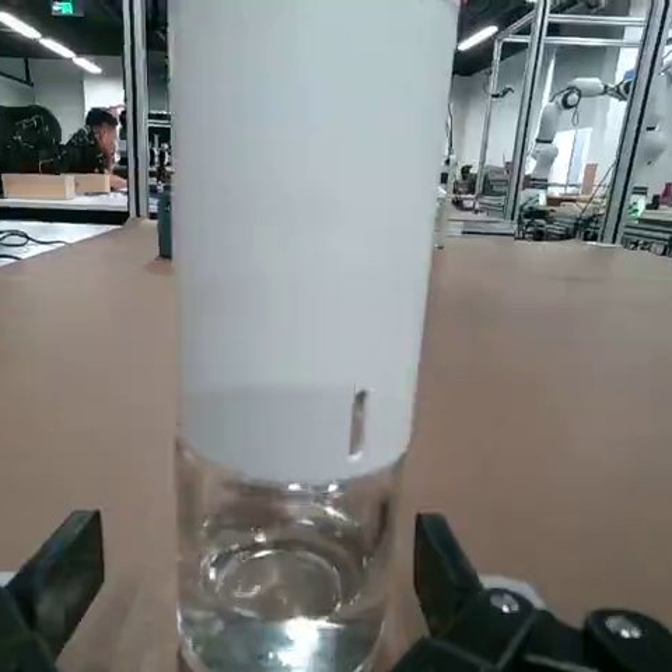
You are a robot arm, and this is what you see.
the bottle at <303, 258> in-plane end effector correction: Right: 1 centimetre; up: 7 centimetres.
